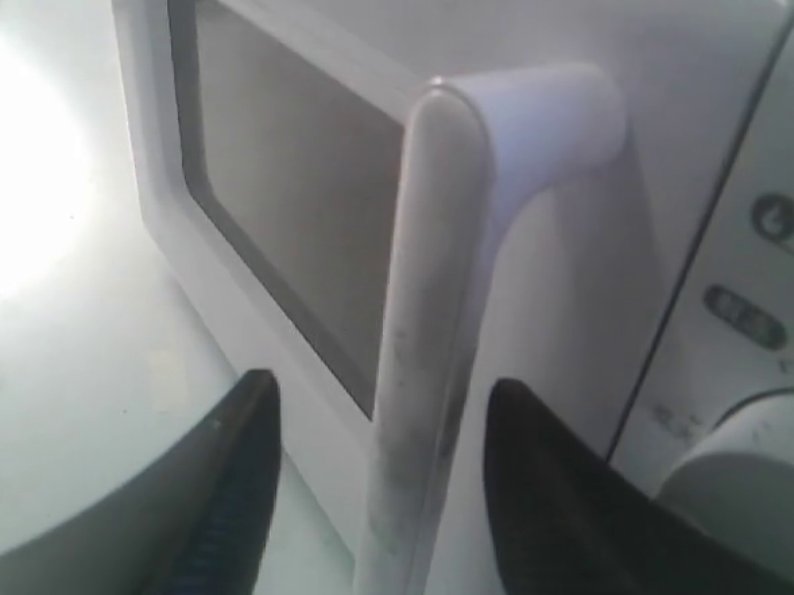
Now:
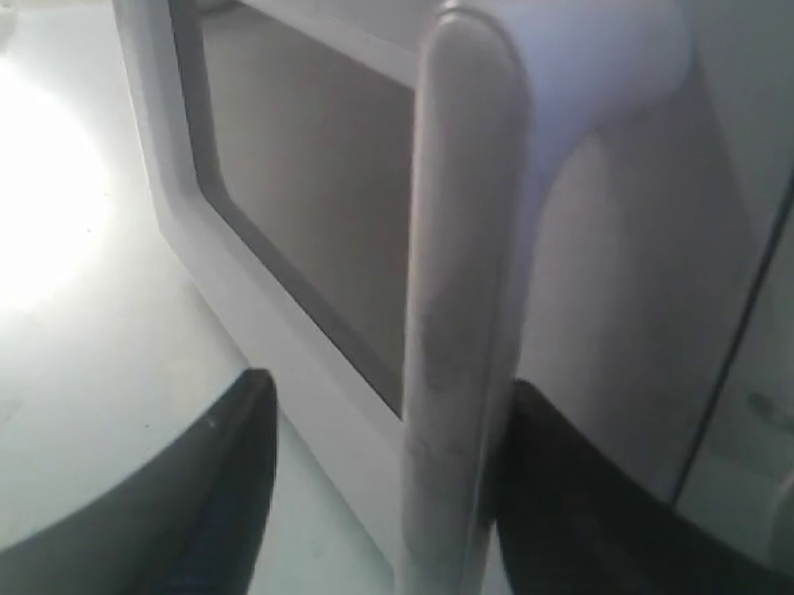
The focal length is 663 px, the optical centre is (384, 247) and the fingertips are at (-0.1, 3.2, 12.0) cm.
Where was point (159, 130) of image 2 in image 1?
[152, 125]
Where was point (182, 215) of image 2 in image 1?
[167, 209]
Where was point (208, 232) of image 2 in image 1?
[192, 228]
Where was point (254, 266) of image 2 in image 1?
[235, 264]
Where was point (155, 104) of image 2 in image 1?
[150, 100]
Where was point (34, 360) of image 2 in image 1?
[16, 343]
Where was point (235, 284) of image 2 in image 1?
[216, 280]
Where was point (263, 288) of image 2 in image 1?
[243, 286]
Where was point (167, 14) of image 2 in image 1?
[168, 14]
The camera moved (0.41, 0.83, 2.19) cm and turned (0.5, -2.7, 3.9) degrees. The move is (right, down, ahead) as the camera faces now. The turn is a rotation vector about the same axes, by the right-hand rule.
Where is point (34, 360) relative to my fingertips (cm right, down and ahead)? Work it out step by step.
In image 1: (16, 343)
Lens distortion: small
With the camera's turn undone = (16, 343) rotated by (-0.5, 2.7, -3.9) degrees = (63, 370)
Disparity in x = 63 - 34 = 29 px
Pixels from centre = 63 - 384 = -321 px
Depth = (focal length * move right - pixels from centre * move ahead) / disparity = (663 * 0.41 - (-321) * 2.19) / 29 = (271.83 - (-702.99)) / 29 = 974.82 / 29 = 33.6 cm
Right of the camera = (x - centre x) * depth / focal length = (34 - 384) * 33.6 / 663 = -17.7 cm
Down from the camera = (y - centre y) * depth / focal length = (360 - 247) * 33.6 / 663 = 5.7 cm
Offset = (right, down, depth) - fingertips = (-17.7, 5.7, 33.6) - (-0.1, 3.2, 12.0) = (-17.6, 2.5, 21.6) cm
Between the fingers? no
